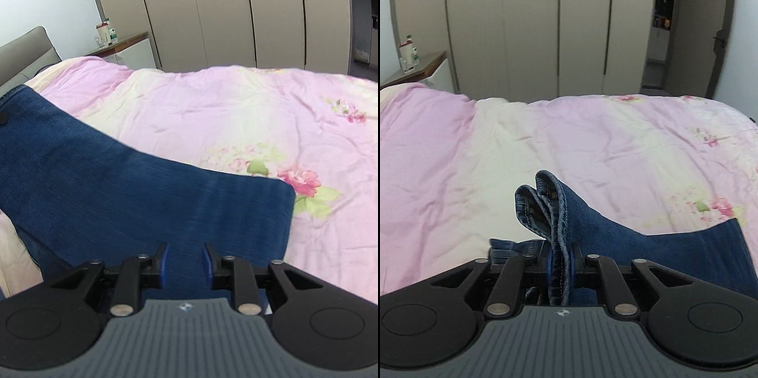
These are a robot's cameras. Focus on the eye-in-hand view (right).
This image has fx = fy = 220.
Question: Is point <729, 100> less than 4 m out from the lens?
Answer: Yes

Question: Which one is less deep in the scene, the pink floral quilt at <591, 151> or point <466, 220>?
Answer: Point <466, 220>

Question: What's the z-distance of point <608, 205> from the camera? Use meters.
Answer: Roughly 0.455 m

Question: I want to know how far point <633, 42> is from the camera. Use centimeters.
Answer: Roughly 160.2 cm

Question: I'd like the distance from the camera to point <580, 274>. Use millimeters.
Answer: Roughly 96 mm

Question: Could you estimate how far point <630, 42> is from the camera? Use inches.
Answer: Roughly 62.9 in

